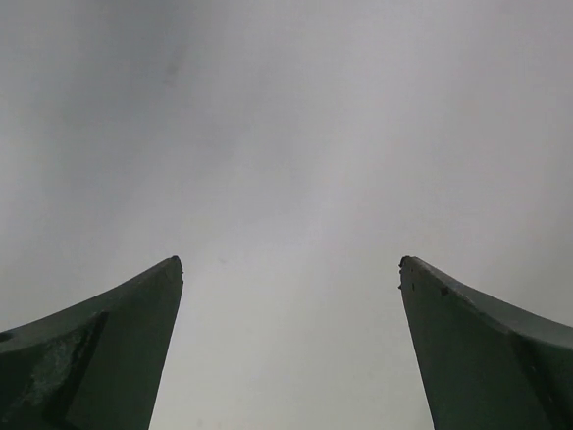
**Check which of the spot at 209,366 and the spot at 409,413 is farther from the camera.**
The spot at 409,413

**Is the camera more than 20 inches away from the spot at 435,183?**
No

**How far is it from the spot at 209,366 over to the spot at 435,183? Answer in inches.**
8.5 inches

